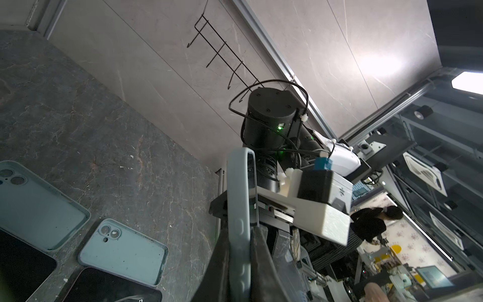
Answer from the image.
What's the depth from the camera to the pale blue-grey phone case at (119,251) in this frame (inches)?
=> 12 in
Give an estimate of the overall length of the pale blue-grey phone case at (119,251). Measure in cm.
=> 15 cm
